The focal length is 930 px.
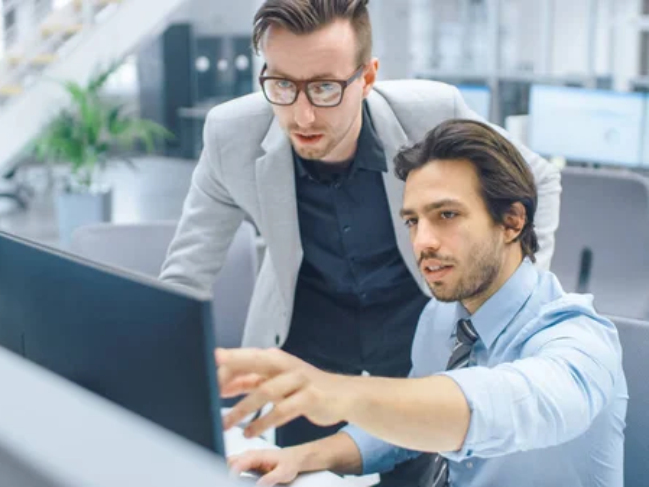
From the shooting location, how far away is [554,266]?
10.2 ft

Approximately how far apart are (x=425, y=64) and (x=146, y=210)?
4.26 meters

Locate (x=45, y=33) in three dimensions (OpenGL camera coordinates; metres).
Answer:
(-1.96, 1.48, -6.61)

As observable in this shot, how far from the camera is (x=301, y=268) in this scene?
180 centimetres

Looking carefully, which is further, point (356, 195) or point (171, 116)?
point (171, 116)

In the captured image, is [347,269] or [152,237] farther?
[152,237]

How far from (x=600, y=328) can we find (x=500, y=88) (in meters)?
3.59

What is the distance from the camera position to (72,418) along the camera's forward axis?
14.0 inches

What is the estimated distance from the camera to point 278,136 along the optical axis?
1.71 meters

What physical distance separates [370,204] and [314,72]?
41 cm

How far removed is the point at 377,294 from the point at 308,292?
6.0 inches

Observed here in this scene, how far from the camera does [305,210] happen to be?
1758 millimetres

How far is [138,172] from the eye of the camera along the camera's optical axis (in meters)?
9.75

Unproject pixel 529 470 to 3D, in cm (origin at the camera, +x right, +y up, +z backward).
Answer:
(27, -30, -121)

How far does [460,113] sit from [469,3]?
9.66 meters

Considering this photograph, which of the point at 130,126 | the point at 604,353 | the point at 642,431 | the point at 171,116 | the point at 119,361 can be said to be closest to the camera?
the point at 119,361

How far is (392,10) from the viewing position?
7588 millimetres

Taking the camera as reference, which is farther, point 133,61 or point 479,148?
point 133,61

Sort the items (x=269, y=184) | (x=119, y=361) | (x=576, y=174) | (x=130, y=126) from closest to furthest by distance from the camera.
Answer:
(x=119, y=361) < (x=269, y=184) < (x=576, y=174) < (x=130, y=126)

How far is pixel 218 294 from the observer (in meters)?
2.30

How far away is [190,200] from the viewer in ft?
5.84

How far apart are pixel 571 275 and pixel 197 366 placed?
99.6 inches

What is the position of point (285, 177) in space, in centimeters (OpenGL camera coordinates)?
(-7, 12, -171)
